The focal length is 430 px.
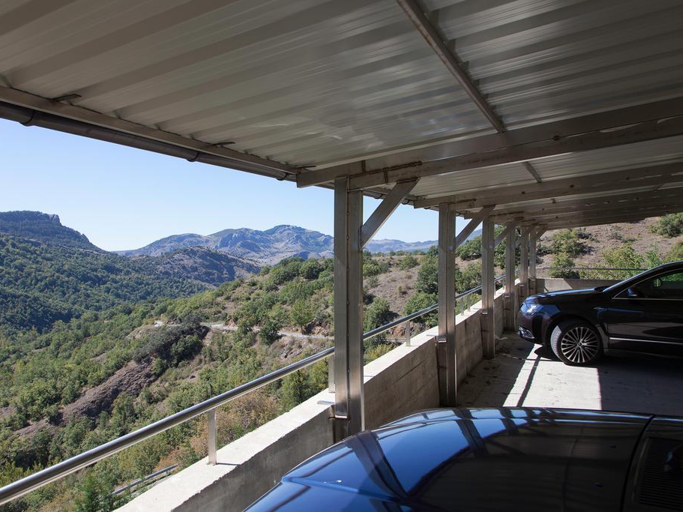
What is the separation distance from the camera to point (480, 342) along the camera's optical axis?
7969 mm

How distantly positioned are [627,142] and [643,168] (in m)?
2.50

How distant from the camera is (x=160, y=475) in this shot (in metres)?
2.54

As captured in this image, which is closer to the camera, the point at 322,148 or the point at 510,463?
the point at 510,463

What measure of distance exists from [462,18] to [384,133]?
1315 millimetres

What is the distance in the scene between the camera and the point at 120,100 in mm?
2058

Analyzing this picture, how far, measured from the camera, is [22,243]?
46234mm

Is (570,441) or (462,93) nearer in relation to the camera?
(570,441)

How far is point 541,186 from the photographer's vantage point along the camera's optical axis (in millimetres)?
5445

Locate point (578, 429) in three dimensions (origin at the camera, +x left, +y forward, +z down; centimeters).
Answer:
(-87, 160, 64)

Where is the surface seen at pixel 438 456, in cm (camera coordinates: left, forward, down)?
(-34, 151, 70)

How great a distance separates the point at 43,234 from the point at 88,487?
209 feet

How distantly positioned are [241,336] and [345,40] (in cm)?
4066

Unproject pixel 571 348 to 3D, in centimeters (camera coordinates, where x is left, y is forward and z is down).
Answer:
(-361, 683, 144)

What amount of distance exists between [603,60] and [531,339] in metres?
6.13

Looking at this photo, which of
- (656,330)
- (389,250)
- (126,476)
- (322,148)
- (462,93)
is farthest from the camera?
(389,250)

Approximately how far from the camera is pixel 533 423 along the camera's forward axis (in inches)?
67.1

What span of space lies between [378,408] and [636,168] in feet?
13.0

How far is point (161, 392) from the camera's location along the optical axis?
33.8m

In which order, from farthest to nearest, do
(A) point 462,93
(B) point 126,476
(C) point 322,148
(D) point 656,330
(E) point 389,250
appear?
(E) point 389,250 → (B) point 126,476 → (D) point 656,330 → (C) point 322,148 → (A) point 462,93

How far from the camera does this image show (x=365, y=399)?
13.3ft

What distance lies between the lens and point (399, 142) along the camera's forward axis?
10.3 feet
